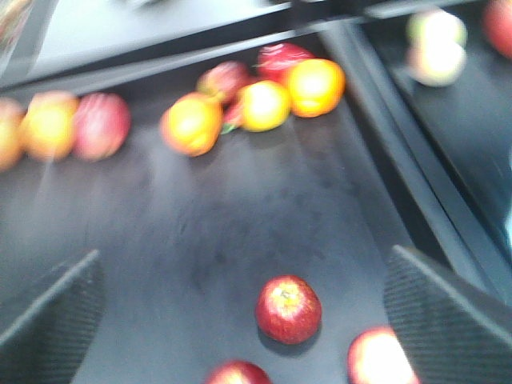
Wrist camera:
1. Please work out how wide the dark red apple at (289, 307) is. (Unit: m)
About 0.072 metres.
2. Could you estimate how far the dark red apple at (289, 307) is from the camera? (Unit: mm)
It's 422 millimetres away.
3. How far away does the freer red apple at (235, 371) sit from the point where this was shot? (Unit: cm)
Looks like 39.4 centimetres.
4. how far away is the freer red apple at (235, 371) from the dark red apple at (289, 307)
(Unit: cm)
I get 8.2 centimetres.
